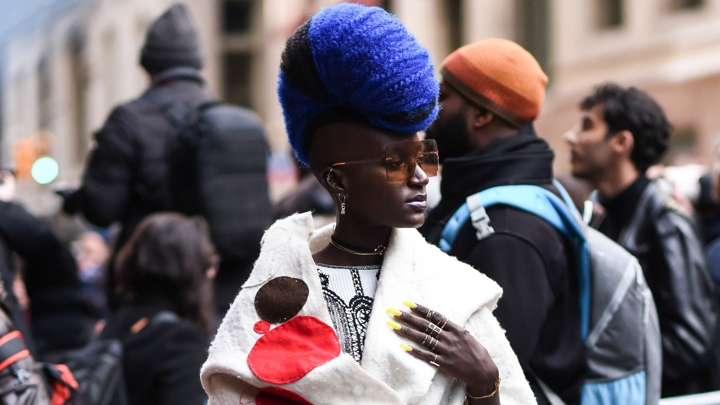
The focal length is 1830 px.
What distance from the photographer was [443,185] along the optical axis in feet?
21.7

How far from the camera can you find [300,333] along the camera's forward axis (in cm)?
459

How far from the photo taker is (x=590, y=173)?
9398 mm

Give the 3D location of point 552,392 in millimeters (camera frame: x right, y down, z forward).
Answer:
(643, 635, 6102)

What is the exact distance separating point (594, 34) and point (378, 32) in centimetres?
3035

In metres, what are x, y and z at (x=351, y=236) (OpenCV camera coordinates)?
(-0.02, 0.09, 4.96)

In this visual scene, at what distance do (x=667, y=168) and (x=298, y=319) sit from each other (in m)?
10.3

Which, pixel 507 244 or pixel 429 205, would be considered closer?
pixel 507 244

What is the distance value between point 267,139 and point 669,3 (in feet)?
69.7

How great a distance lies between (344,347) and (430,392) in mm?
275

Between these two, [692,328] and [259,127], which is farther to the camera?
[259,127]

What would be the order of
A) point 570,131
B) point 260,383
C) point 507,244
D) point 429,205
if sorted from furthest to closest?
1. point 570,131
2. point 429,205
3. point 507,244
4. point 260,383

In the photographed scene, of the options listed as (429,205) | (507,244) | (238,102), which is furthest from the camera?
(238,102)

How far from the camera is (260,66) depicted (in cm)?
6950

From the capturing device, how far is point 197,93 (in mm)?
10898

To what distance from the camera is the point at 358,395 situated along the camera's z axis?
14.5 feet

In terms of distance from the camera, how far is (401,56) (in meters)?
4.62

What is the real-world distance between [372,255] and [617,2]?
97.8 feet

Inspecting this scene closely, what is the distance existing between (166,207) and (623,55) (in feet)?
75.4

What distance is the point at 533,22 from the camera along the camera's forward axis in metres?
38.5

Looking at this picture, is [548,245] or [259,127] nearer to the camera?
[548,245]

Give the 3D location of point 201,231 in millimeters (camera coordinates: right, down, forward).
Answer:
(-809, 148, 9336)

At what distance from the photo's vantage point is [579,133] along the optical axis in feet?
30.9
